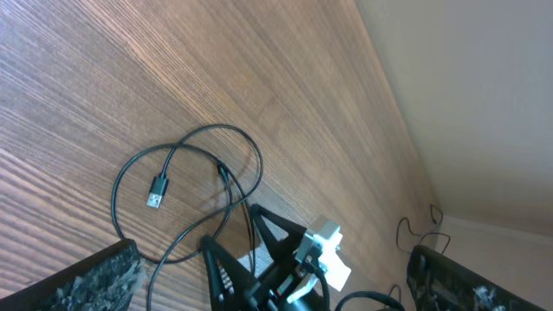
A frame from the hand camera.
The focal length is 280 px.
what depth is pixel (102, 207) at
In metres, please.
0.250 m
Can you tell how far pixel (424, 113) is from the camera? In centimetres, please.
68.1 cm
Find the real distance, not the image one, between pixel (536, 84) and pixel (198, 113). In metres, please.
0.591 m
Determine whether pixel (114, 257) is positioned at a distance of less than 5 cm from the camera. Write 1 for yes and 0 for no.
0
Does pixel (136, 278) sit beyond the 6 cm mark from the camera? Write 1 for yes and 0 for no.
1
